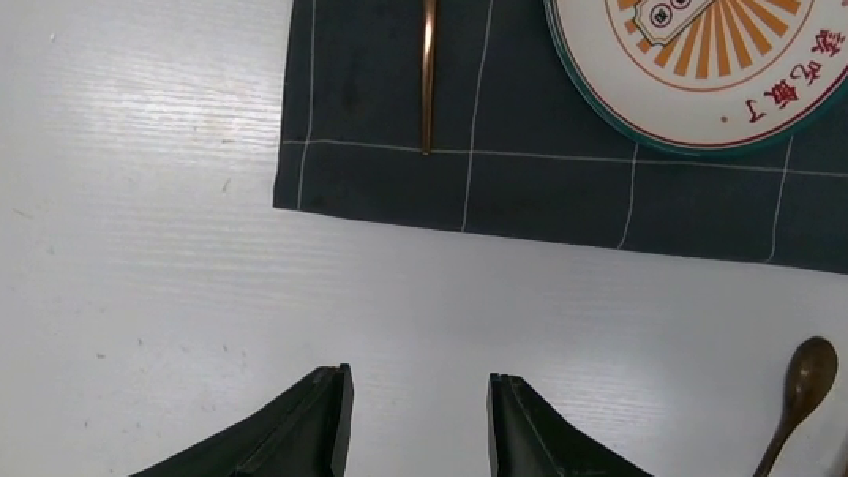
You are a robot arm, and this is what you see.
**Question:** quick check: the brown spoon located at <810, 373> left or right of the tool tip
a) right
b) left
**Answer:** a

**Question:** Looking at the image, how far left or right of the fingertips is the patterned plate located at <709, 41>?
a) 15.7 centimetres to the right
b) 15.7 centimetres to the left
**Answer:** a

**Question:** Give the along-axis distance from the fingertip plane to the patterned plate located at <709, 41>.
a) 12.9 centimetres
b) 26.3 centimetres
c) 6.3 centimetres
d) 3.1 centimetres
**Answer:** b

